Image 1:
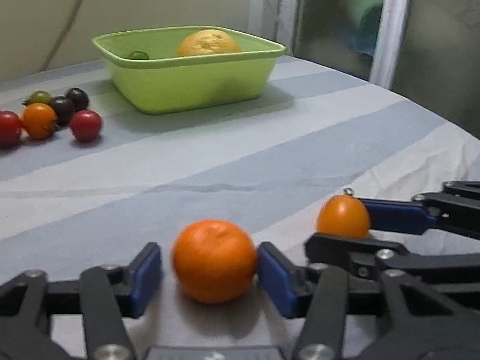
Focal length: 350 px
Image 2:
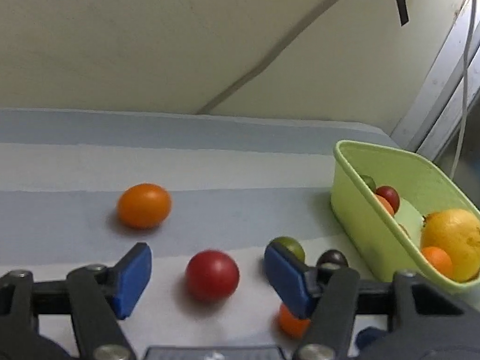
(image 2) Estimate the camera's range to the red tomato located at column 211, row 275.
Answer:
169mm.
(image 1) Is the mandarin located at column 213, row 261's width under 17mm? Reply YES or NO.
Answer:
NO.
